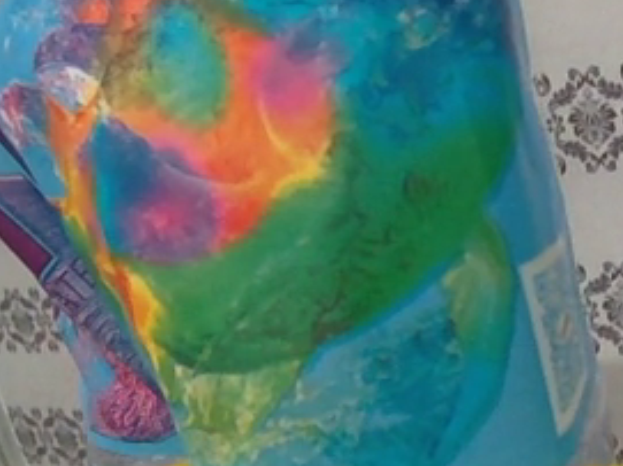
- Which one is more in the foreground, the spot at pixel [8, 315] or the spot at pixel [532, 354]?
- The spot at pixel [532, 354]
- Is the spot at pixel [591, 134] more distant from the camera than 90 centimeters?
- Nope
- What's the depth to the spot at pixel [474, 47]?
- About 6.0 centimeters
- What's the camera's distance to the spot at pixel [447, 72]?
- About 6.0 centimeters
